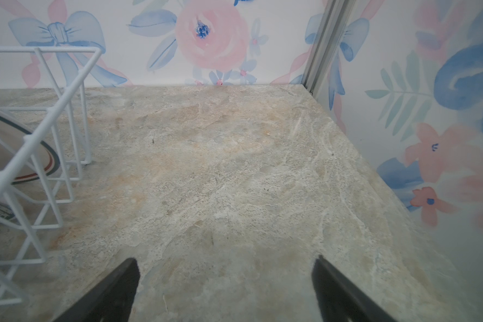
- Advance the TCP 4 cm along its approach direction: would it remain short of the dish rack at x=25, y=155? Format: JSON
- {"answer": false}
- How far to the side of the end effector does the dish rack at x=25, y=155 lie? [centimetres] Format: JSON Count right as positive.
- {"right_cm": -9.8}
